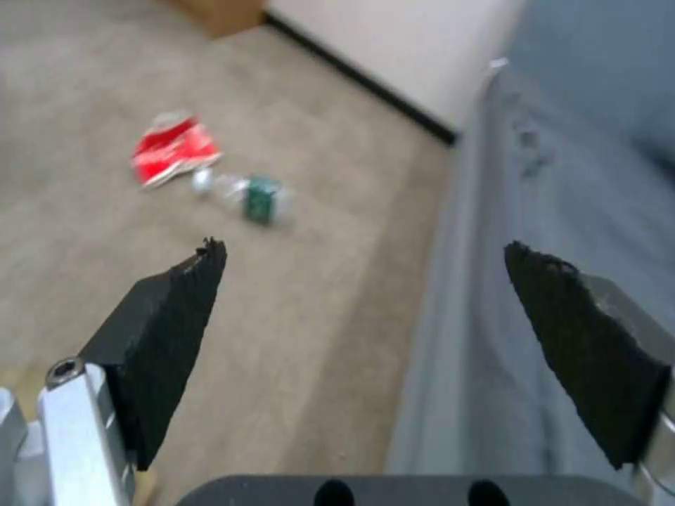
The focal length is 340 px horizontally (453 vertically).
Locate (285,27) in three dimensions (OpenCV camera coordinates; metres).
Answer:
(-0.203, -0.659, 1.315)

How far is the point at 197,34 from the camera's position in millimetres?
1069

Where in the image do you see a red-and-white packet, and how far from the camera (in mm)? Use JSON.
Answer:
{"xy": [171, 147], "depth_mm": 665}

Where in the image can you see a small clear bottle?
(245,198)

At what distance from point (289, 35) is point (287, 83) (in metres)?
0.332

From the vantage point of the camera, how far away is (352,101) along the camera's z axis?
47.21 inches

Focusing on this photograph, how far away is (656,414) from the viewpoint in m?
0.073

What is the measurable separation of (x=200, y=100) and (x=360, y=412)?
68.9cm

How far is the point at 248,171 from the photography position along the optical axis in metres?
0.752

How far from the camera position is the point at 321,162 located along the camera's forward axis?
88.9cm

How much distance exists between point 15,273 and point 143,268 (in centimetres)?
14.5

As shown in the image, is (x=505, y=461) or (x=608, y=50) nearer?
(x=505, y=461)

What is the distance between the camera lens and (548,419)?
176mm

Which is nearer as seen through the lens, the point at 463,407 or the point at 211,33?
the point at 463,407

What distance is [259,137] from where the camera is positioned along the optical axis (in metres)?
0.851

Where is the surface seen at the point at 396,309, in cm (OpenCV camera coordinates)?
(11.4, 8.0, 67.1)

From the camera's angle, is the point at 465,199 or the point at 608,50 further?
the point at 608,50

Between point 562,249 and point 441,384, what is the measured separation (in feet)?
0.461

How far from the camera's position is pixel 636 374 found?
0.244 feet
